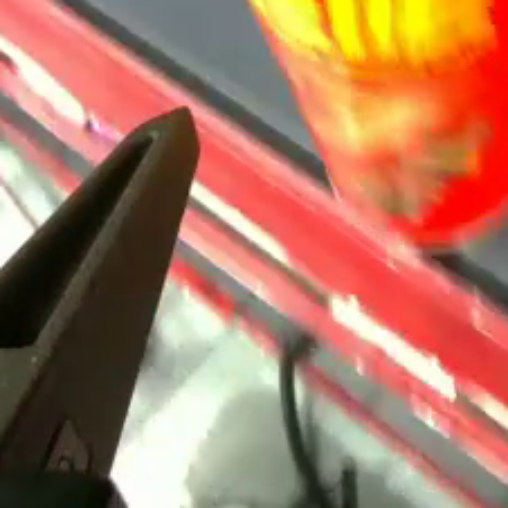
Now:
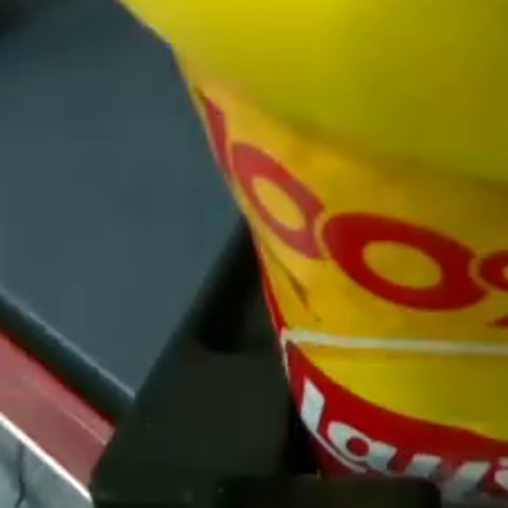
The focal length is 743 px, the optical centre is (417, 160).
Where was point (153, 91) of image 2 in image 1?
out of view
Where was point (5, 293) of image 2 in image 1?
out of view
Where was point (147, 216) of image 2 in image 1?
out of view
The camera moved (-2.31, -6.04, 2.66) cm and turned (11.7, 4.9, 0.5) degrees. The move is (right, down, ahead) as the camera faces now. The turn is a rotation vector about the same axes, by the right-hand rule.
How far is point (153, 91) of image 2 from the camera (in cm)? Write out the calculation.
Same point in image 1: out of view, so can't triangulate
Depth by eye ~ 33.3 cm
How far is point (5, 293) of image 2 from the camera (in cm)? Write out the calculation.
Same point in image 1: out of view, so can't triangulate
Depth by eye ~ 27.2 cm
